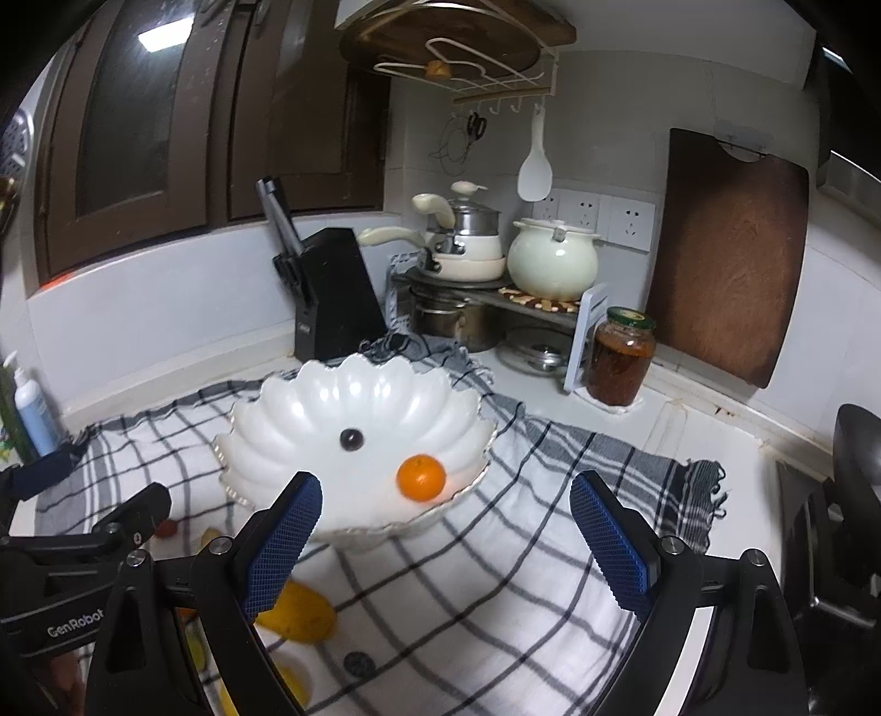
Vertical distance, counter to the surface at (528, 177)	34.1 centimetres
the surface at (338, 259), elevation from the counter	18.3 centimetres
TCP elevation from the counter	17.1 centimetres
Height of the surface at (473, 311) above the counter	8.6 centimetres
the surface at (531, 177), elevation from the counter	34.1 centimetres
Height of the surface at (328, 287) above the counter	14.2 centimetres
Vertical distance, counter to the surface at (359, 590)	0.0 centimetres
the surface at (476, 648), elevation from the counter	0.0 centimetres
